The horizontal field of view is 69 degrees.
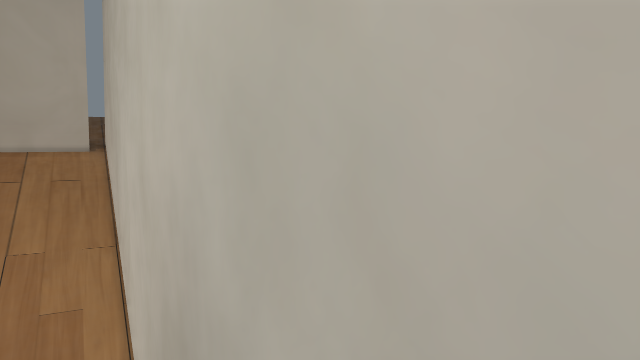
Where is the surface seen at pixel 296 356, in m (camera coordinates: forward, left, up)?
(0.289, 0.015, -0.109)

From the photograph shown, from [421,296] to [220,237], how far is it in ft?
0.981

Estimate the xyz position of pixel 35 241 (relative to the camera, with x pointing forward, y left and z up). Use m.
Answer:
(1.896, 1.159, -0.251)

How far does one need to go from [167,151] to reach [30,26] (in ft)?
7.037

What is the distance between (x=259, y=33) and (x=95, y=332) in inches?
59.64

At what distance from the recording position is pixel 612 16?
4.32 inches

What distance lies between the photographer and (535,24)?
0.128 meters

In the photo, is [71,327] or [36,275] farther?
[36,275]

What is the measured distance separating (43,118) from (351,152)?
2792mm

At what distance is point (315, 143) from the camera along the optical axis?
254 millimetres

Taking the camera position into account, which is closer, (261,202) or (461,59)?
(461,59)

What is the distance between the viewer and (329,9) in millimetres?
234

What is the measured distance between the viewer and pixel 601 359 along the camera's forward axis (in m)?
0.115

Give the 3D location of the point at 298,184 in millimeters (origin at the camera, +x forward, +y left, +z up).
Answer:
(276, 13, -3)

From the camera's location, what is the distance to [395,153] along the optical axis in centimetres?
18.9

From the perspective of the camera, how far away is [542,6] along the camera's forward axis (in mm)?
126

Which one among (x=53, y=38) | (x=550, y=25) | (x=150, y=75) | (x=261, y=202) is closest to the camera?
(x=550, y=25)

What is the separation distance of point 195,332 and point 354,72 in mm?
458

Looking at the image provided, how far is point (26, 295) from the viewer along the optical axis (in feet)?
5.327

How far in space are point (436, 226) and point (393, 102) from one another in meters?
0.054

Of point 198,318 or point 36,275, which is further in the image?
point 36,275

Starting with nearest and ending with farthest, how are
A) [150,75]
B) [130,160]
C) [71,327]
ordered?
[150,75] → [130,160] → [71,327]

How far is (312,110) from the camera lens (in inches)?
10.06
